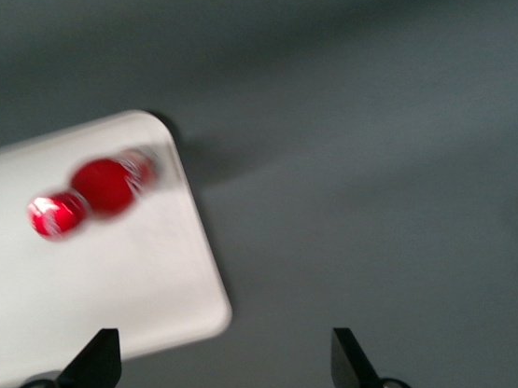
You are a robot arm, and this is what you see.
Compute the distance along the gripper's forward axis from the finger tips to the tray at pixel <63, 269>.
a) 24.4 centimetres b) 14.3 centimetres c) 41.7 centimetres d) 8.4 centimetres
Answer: a) 24.4 centimetres
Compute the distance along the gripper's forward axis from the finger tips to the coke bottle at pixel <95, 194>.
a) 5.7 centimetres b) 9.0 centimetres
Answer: b) 9.0 centimetres
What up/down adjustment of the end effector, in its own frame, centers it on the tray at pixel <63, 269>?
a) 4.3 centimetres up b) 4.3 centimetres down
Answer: b) 4.3 centimetres down
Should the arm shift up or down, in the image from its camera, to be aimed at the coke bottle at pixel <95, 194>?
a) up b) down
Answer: a) up
